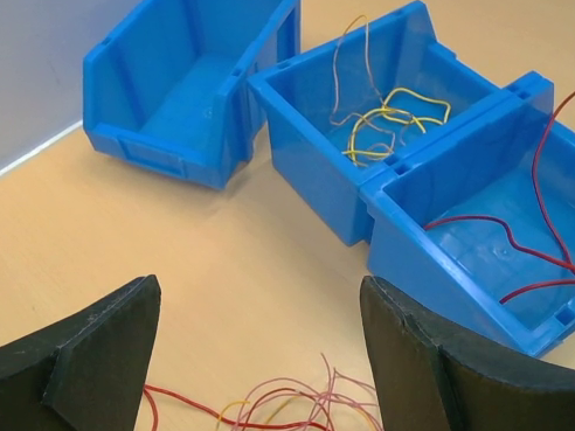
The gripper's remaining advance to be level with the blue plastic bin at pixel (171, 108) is 37.1 centimeters.
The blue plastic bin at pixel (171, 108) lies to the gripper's left.
